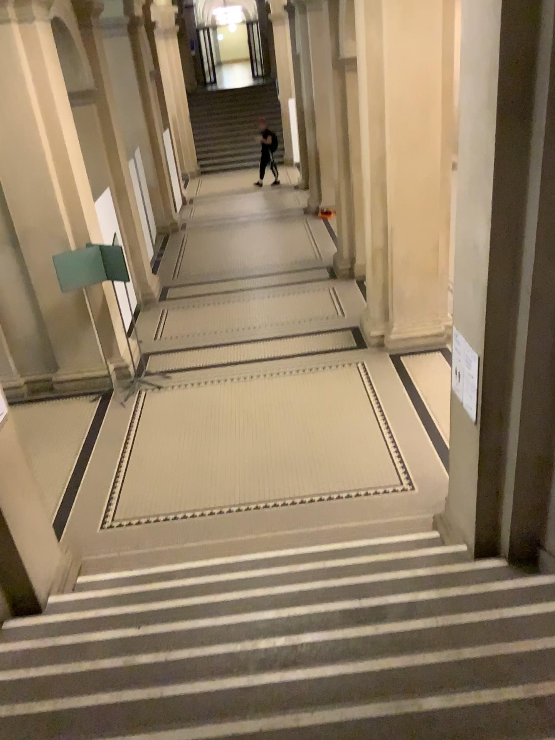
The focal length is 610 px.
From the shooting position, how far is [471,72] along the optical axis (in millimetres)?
2939

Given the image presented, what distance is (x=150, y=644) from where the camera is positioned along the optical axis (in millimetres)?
3377

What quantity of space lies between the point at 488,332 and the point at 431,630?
5.26ft

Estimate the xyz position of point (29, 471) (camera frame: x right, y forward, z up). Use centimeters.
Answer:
(-169, 419, -74)

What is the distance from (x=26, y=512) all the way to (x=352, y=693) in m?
2.38

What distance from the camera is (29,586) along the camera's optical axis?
3.98m

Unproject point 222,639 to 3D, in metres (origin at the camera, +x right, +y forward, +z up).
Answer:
(-0.29, 3.31, -1.49)

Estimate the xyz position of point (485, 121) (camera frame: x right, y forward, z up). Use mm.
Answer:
(1012, 2969, 1162)

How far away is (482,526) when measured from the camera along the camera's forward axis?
391cm

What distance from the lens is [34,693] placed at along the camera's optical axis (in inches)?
116

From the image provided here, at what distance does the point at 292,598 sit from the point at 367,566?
0.68 meters

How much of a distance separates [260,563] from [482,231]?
9.07 feet

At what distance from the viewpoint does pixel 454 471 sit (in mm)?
4062

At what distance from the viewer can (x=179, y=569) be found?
4523 millimetres

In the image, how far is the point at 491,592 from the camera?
350 cm

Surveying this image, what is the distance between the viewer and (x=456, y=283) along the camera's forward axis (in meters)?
3.59
